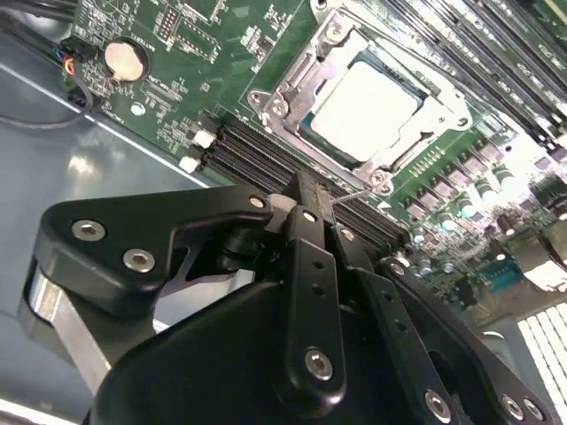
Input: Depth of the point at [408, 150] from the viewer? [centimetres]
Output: 19.3 centimetres
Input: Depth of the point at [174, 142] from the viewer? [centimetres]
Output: 21.5 centimetres
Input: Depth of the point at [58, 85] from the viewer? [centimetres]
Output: 20.0 centimetres
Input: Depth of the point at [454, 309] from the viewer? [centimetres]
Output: 26.6 centimetres
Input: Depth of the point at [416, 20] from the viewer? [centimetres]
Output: 15.7 centimetres
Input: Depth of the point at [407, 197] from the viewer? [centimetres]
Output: 21.9 centimetres
